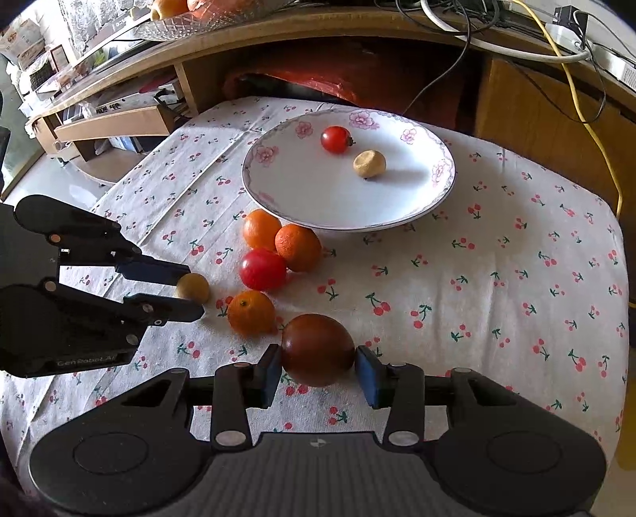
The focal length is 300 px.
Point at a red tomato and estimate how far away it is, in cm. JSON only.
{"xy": [263, 270], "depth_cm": 19.4}
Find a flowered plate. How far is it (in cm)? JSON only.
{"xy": [312, 187], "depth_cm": 25.5}
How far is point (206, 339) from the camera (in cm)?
19.6
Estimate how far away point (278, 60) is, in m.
0.352
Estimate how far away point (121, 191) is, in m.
0.303
